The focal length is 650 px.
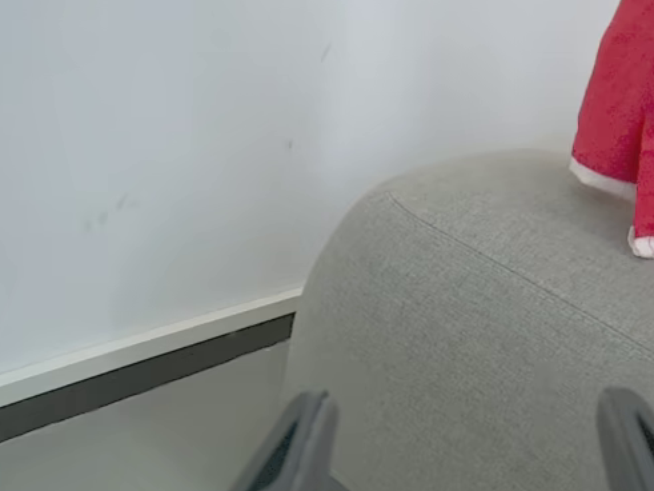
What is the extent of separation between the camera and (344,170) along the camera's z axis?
2.602 ft

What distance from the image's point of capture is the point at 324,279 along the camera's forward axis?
19.37 inches

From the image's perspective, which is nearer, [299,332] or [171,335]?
[299,332]

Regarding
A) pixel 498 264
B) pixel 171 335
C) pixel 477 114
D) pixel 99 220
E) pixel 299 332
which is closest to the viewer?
pixel 498 264

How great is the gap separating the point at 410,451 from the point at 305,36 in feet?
1.38

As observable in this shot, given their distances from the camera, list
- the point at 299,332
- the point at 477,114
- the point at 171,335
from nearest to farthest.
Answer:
1. the point at 299,332
2. the point at 171,335
3. the point at 477,114

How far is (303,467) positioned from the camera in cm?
8.7

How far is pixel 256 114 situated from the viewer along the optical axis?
0.68 meters

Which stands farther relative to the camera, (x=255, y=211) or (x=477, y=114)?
(x=477, y=114)

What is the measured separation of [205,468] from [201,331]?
0.16 meters

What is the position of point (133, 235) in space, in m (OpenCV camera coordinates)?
(-0.172, -0.006, 0.642)

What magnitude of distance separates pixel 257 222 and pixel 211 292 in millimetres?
92

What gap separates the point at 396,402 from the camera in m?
0.44

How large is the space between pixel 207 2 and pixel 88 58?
109 millimetres

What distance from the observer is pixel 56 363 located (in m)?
0.64

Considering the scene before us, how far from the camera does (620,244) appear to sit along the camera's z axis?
0.40m

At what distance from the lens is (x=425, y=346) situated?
1.365 ft

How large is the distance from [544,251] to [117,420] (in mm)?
476

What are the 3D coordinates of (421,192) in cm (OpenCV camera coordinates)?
(6.8, -3.7, 47.0)

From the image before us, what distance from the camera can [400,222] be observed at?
45.4cm

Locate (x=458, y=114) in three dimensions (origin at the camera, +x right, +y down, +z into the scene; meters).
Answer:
(0.179, -0.176, 0.895)

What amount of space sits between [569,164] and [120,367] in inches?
18.85

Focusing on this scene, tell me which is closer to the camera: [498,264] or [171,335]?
[498,264]
